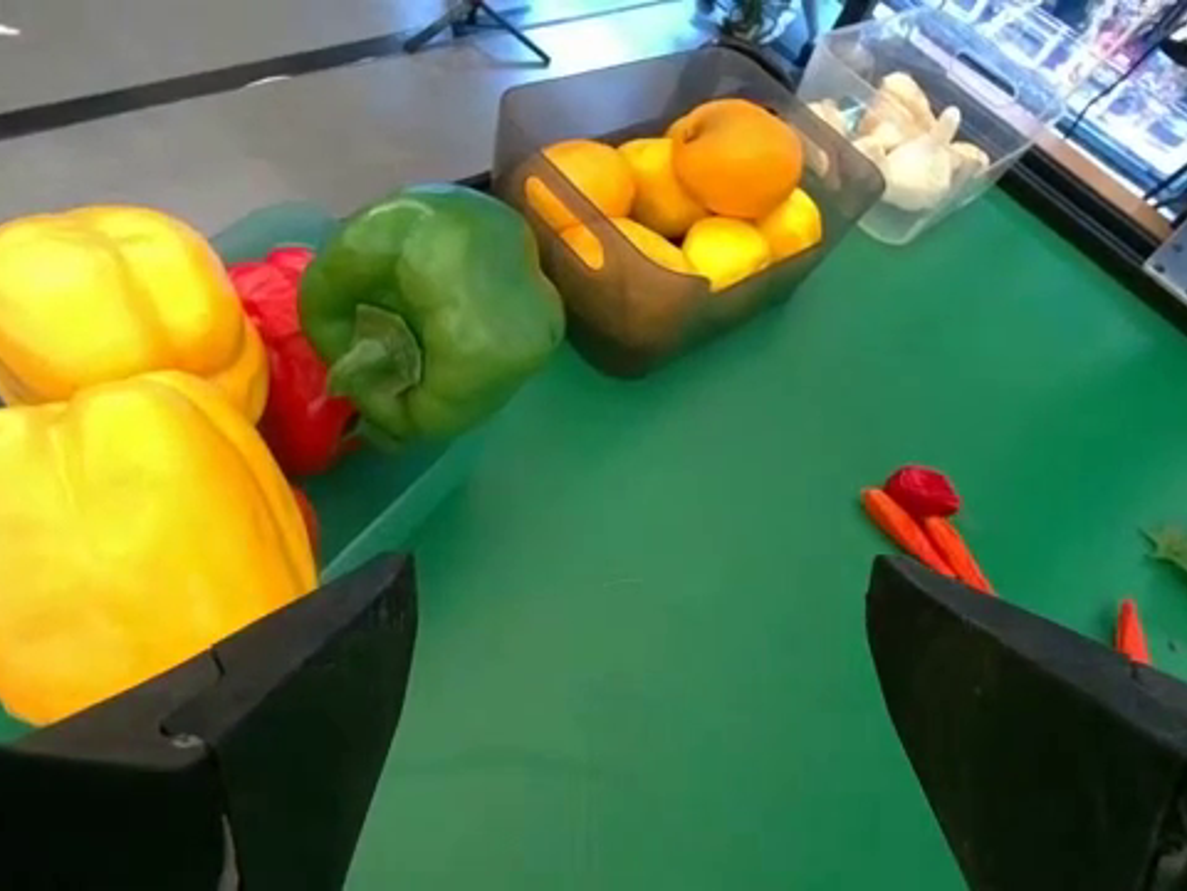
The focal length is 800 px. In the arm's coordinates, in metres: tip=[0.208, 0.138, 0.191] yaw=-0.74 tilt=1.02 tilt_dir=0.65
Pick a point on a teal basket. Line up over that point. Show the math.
Teal basket: at (357, 503)
Spot straight below the gripper: (431, 861)
Gap right in the image ~ -0.044 m
Gap up in the image ~ 0.128 m
Image right, in the arm's axes = (cos(yaw), sin(yaw)) = (cos(-0.74), sin(-0.74)) = (0.738, -0.674)
Image up, in the arm's axes = (-sin(yaw), cos(yaw)) = (0.674, 0.738)
Move = gap right * image right + gap up * image up = -0.044 * (0.738, -0.674) + 0.128 * (0.674, 0.738) = (0.054, 0.124) m
New position = tip + move = (0.208, 0.138) + (0.054, 0.124) = (0.262, 0.262) m
Length of the move = sqrt(0.054**2 + 0.124**2) = 0.135 m
Lined up before moving (within 0.02 m)? 0.135 >= 0.02, so no
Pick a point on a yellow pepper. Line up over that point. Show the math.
Yellow pepper: at (110, 530)
Spot straight below the gripper: (431, 861)
Gap right in the image ~ -0.088 m
Gap up in the image ~ 0.034 m
Image right, in the arm's axes = (cos(yaw), sin(yaw)) = (cos(-0.74), sin(-0.74)) = (0.738, -0.674)
Image up, in the arm's axes = (-sin(yaw), cos(yaw)) = (0.674, 0.738)
Move = gap right * image right + gap up * image up = -0.088 * (0.738, -0.674) + 0.034 * (0.674, 0.738) = (-0.042, 0.084) m
New position = tip + move = (0.208, 0.138) + (-0.042, 0.084) = (0.166, 0.222) m
Length of the move = sqrt((-0.042)**2 + 0.084**2) = 0.094 m
Lined up before moving (within 0.02 m)? 0.094 >= 0.02, so no
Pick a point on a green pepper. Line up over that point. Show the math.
Green pepper: at (429, 305)
Spot straight below the gripper: (431, 861)
Gap right in the image ~ -0.032 m
Gap up in the image ~ 0.121 m
Image right, in the arm's axes = (cos(yaw), sin(yaw)) = (cos(-0.74), sin(-0.74)) = (0.738, -0.674)
Image up, in the arm's axes = (-sin(yaw), cos(yaw)) = (0.674, 0.738)
Move = gap right * image right + gap up * image up = -0.032 * (0.738, -0.674) + 0.121 * (0.674, 0.738) = (0.058, 0.111) m
New position = tip + move = (0.208, 0.138) + (0.058, 0.111) = (0.266, 0.249) m
Length of the move = sqrt(0.058**2 + 0.111**2) = 0.125 m
Lined up before moving (within 0.02 m)? 0.125 >= 0.02, so no
